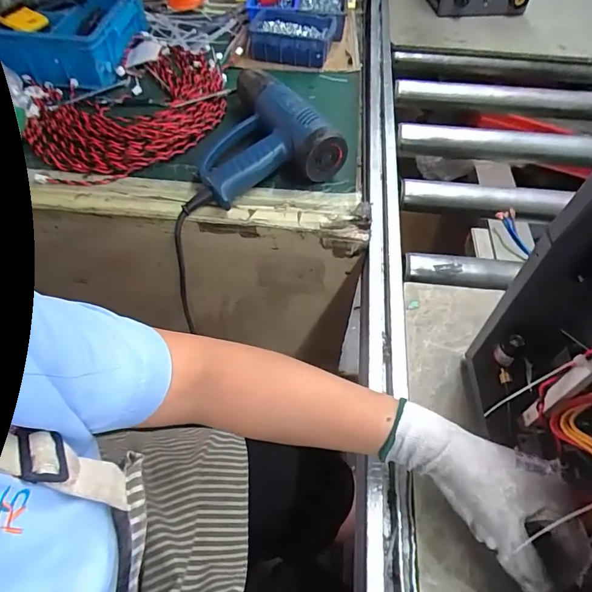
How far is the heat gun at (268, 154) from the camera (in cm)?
60.6
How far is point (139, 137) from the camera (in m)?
0.68
